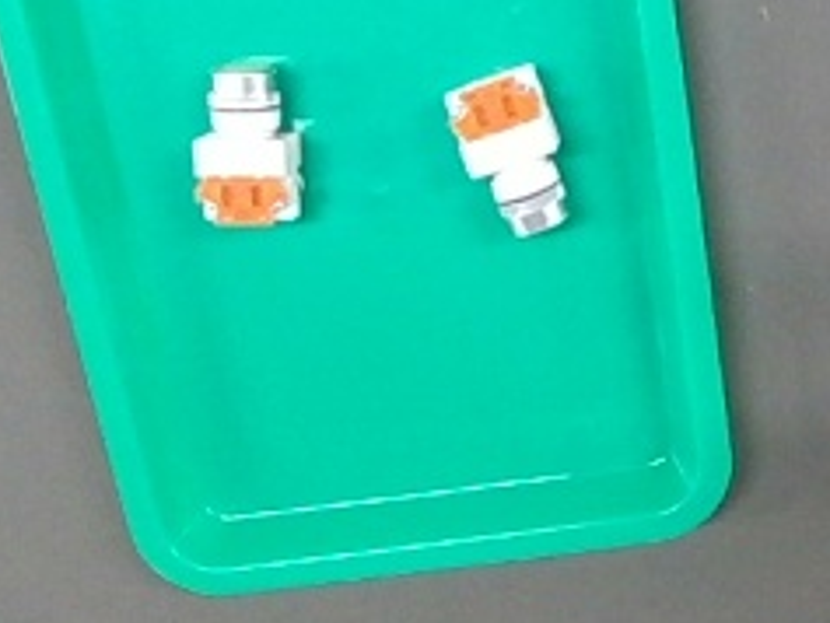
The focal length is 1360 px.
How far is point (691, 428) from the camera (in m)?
0.576
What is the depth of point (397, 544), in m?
0.596
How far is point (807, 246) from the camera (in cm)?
57.7
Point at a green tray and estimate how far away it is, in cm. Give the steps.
Location: (379, 383)
Endpoints: (46, 218), (689, 115)
Apparent span = √((689 − 46)² + (218 − 115)²) = 651 px
Physical span ≈ 26.3 cm
Distance from the camera = focal length × physical span / apparent span = 1360 × 26.3 / 651 = 54.9 cm
